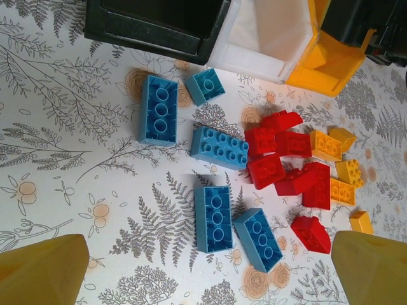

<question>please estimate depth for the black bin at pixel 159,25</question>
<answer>22.5 cm</answer>
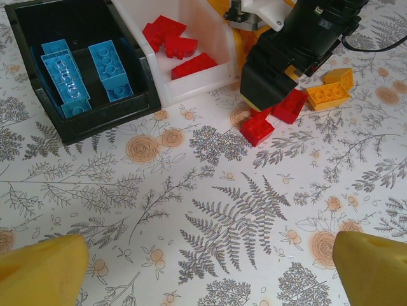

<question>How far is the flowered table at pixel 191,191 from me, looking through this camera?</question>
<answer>29.8 cm</answer>
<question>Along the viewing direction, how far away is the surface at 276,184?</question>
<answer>31.5 cm</answer>
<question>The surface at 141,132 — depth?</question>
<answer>32.7 cm</answer>
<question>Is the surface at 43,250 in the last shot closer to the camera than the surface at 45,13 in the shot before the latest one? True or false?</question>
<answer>true</answer>
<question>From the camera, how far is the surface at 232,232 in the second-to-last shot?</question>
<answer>28.1 cm</answer>
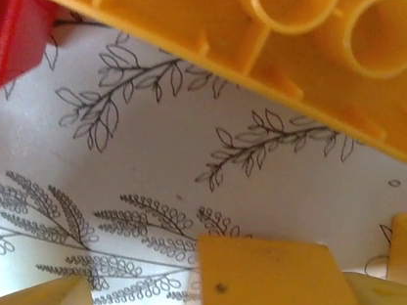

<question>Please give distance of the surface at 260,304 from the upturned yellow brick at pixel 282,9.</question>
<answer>5.3 cm</answer>
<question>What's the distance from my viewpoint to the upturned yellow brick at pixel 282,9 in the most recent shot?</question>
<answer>6.1 cm</answer>
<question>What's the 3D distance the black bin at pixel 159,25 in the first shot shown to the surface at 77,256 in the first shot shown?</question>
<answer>20.7 cm</answer>
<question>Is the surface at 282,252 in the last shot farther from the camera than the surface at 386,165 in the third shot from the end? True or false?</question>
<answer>false</answer>
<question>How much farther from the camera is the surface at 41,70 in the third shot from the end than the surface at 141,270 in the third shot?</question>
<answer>11.1 cm</answer>
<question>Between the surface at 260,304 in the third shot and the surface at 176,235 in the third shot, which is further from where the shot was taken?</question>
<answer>the surface at 176,235 in the third shot</answer>
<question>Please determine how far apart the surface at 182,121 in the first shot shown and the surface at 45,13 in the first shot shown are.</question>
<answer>15.8 cm</answer>
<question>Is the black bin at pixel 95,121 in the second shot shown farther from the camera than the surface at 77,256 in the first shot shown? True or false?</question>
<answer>true</answer>
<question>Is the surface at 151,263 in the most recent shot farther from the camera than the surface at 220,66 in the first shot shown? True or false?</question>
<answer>false</answer>
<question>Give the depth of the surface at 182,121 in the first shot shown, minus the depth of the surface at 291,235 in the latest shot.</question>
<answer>17.7 cm</answer>
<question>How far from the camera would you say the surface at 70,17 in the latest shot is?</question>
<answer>7.3 cm</answer>
